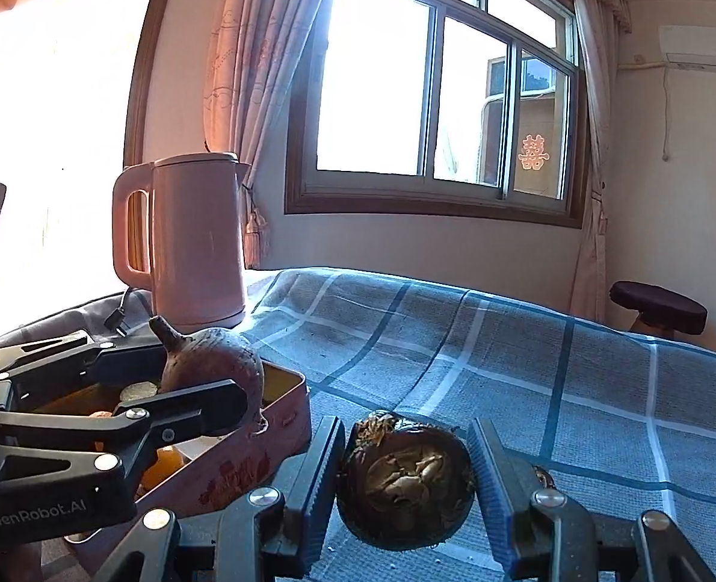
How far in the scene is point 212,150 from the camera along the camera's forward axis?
1.02 metres

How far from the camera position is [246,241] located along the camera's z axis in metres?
1.08

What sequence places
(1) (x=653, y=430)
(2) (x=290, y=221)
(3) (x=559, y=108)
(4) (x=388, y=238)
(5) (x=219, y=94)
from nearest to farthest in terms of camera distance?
1. (1) (x=653, y=430)
2. (5) (x=219, y=94)
3. (2) (x=290, y=221)
4. (4) (x=388, y=238)
5. (3) (x=559, y=108)

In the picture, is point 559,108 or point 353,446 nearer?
point 353,446

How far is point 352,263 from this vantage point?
139.2cm

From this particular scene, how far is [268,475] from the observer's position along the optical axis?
0.22 meters

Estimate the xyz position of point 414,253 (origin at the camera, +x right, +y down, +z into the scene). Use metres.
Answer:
(0.230, -0.156, 1.513)

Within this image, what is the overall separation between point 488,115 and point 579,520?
1.95m

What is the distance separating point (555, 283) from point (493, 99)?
1.18 meters

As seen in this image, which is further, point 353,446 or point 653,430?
point 653,430

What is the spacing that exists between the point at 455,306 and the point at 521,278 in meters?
1.66

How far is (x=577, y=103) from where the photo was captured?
180.5 centimetres

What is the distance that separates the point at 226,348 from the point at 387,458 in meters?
0.09

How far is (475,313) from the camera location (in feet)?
1.34

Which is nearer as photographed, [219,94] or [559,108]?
[219,94]

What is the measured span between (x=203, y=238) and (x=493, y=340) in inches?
14.55

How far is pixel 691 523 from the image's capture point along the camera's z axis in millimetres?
132

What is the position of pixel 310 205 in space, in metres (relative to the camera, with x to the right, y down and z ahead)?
(-0.169, -0.298, 1.260)

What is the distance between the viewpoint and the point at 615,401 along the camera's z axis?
286mm

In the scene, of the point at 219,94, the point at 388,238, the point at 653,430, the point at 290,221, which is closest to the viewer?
the point at 653,430

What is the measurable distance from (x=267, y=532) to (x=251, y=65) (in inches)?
46.50

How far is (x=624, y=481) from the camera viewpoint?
0.19m

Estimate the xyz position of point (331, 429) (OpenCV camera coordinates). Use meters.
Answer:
(-0.009, 0.042, 0.107)
